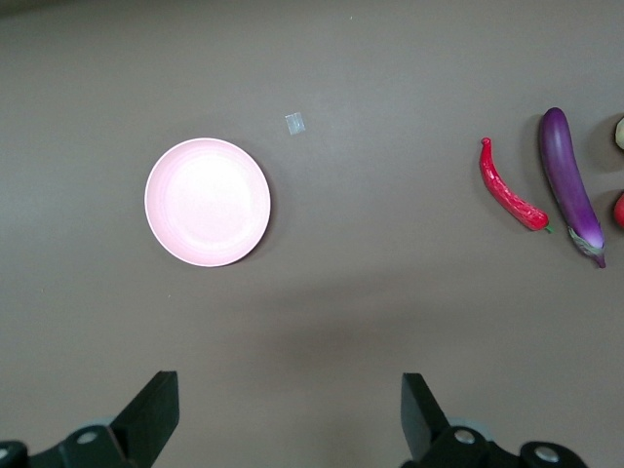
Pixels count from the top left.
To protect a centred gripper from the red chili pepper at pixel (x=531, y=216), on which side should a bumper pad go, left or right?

right

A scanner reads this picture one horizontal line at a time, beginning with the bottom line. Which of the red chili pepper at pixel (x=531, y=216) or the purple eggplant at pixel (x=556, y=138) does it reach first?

the red chili pepper

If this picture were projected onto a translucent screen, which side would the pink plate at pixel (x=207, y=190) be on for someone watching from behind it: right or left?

right

